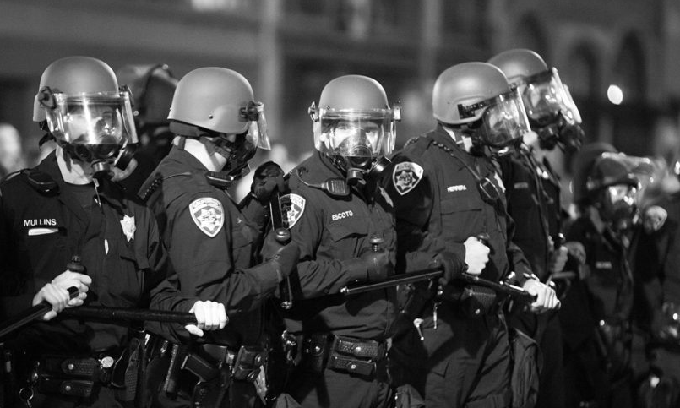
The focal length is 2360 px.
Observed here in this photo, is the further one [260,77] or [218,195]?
[260,77]

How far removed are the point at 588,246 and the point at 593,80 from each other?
51875 millimetres

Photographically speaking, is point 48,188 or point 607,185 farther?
point 607,185

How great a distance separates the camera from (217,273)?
8.63 m

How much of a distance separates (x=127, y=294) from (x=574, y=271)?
4.94 metres

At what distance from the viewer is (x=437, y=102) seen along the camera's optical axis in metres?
11.6

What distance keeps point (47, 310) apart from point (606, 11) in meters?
60.2

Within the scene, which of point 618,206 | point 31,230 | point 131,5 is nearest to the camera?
point 31,230

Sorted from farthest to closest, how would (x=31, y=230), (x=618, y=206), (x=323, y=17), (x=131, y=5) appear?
(x=323, y=17) → (x=131, y=5) → (x=618, y=206) → (x=31, y=230)

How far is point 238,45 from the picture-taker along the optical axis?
45.3 m

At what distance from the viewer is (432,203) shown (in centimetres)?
1103

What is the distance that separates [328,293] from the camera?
30.7ft

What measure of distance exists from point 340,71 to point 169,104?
37.5 metres

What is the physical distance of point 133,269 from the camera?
8.87 metres

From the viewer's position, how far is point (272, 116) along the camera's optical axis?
45.6 metres

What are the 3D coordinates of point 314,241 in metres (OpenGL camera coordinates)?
(-0.10, -0.15, -9.63)

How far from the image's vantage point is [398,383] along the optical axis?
35.6 feet

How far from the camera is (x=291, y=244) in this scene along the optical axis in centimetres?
901

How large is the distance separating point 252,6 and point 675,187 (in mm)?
24836

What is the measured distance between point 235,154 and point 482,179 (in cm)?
210

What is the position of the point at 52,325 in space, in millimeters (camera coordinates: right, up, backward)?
(-1033, -438, -8486)

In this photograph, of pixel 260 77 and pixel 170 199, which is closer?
pixel 170 199

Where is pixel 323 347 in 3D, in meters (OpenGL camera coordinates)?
(-0.07, -0.59, -9.61)
